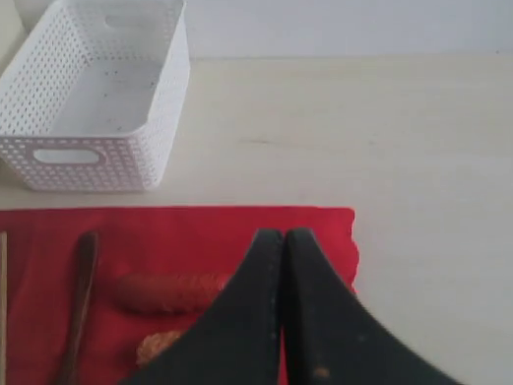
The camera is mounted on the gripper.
What's the along-axis gap between the gripper tips and the red cloth at pixel (202, 239)? -> 9.7 inches
side-to-side offset of the red cloth at pixel (202, 239) from fingertips -> 2.5 inches to the left
